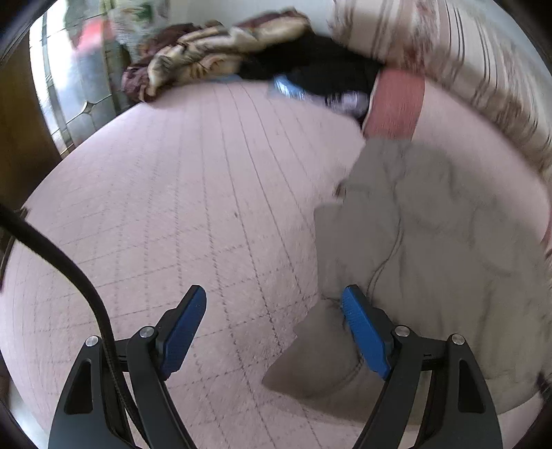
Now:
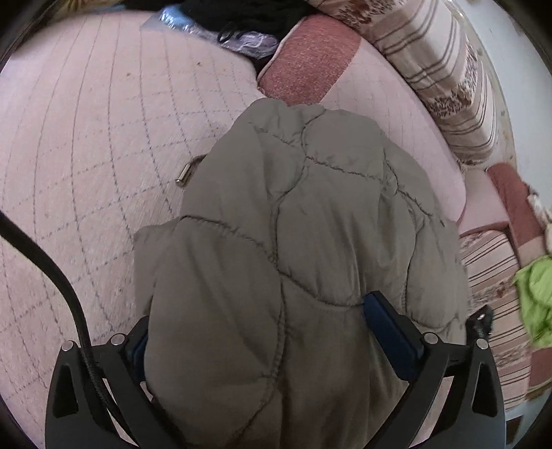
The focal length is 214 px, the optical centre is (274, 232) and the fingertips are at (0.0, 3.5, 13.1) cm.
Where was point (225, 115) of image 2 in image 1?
[350, 160]
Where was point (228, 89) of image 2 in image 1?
[345, 141]
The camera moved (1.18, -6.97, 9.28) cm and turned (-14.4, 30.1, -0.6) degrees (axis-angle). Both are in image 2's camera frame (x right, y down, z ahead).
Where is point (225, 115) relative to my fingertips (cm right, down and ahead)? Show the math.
Match in image 1: (350, 160)
Lens distortion: too large to triangulate
Depth by eye ≈ 21.0 cm
Right of the camera ≈ -5.6 cm
Down from the camera ≈ -13.1 cm
From the fingertips = (right, down, depth) - fingertips = (-5.6, -13.1, 21.0) - (0.0, 3.5, 13.1) = (-5.6, -16.6, 7.9) cm
Would the fingertips close on that exact spot? no
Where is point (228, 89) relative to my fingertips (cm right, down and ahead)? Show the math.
Match in image 1: (345, 141)
Lens distortion: too large to triangulate
Depth by eye ≈ 22.9 cm
Right of the camera ≈ -6.0 cm
Down from the camera ≈ -18.6 cm
From the fingertips = (right, down, depth) - fingertips = (-6.0, -18.6, 22.9) - (0.0, 3.5, 13.1) = (-6.0, -22.1, 9.8) cm
Would the fingertips close on that exact spot? no
